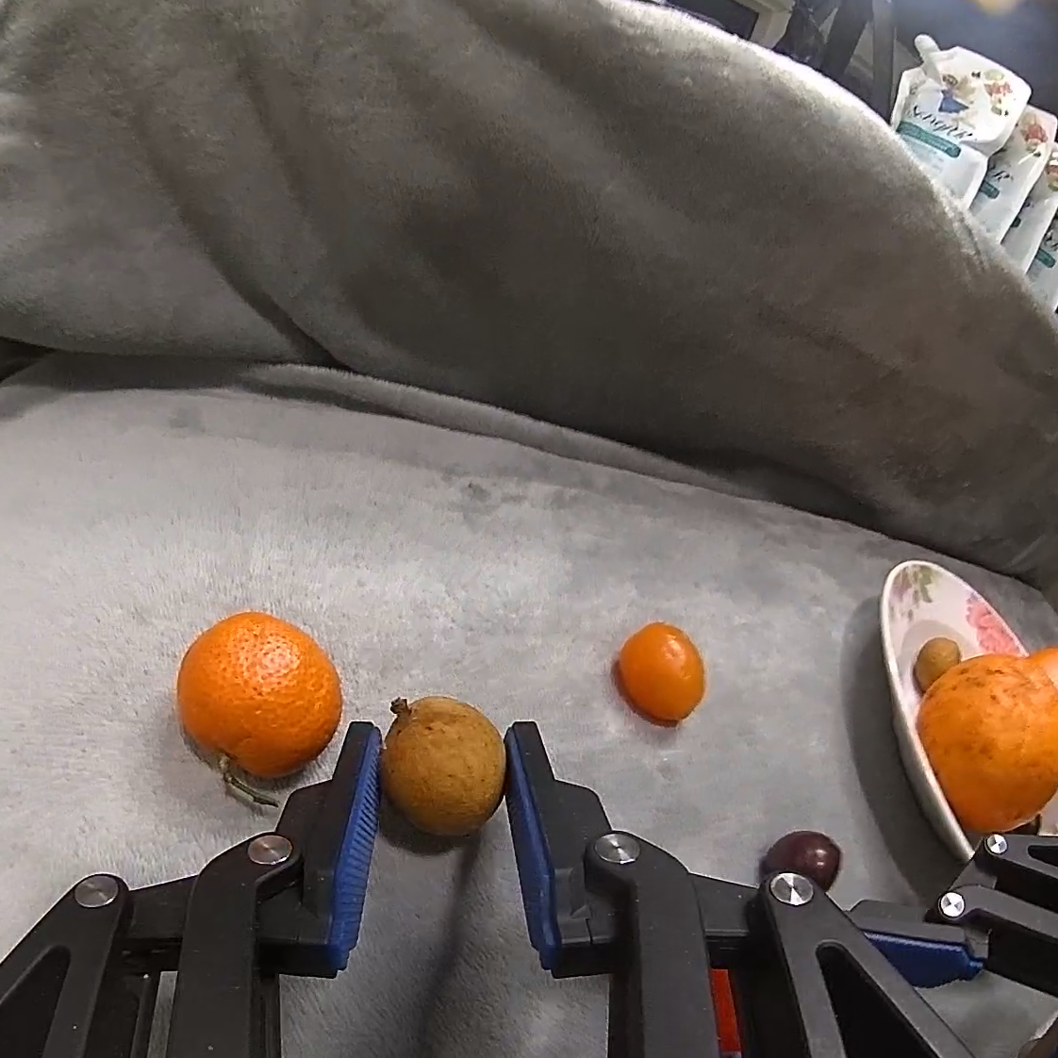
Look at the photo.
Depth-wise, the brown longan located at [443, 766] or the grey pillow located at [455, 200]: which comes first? brown longan
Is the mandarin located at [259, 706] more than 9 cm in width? no
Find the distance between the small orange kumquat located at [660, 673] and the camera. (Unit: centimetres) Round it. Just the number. 15
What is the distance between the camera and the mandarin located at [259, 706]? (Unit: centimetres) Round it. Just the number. 11
